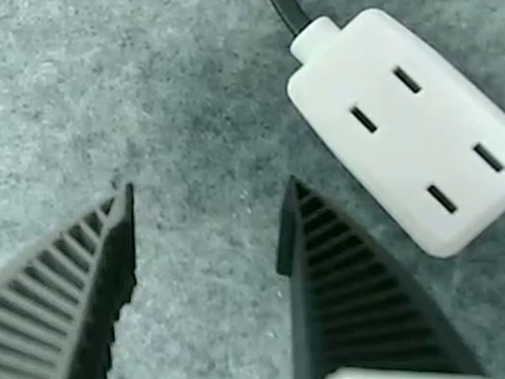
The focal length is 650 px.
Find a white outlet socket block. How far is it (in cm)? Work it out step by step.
Pixel: (444, 161)
Endpoints: (309, 25), (499, 215)
Span in the image = sqrt((499 - 309)^2 + (215 - 25)^2) = 269 px
Physical span: about 5.4 cm
Depth = focal length * physical span / span in the image = 650 * 5.4 / 269 = 13.0 cm
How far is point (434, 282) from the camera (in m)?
0.15
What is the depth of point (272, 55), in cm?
16.1
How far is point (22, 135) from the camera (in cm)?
17.5
